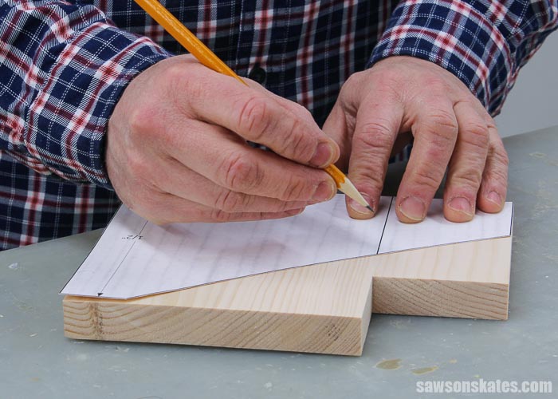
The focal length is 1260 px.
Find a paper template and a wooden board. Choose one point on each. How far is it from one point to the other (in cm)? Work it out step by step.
Paper template: pixel (255, 246), depth ≈ 61.8 cm
Wooden board: pixel (308, 301), depth ≈ 56.1 cm
Gap in the image plane ≈ 3.3 cm
Depth gap = 61.8 - 56.1 = 5.7 cm
Straight-line distance = √(gap in the image plane² + depth gap²) = √(3.3² + 5.7²) = 6.6 cm
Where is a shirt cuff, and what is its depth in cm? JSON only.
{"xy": [84, 100], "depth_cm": 62.4}
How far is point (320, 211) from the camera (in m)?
0.660
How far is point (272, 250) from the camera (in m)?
0.614
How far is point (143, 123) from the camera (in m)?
0.579
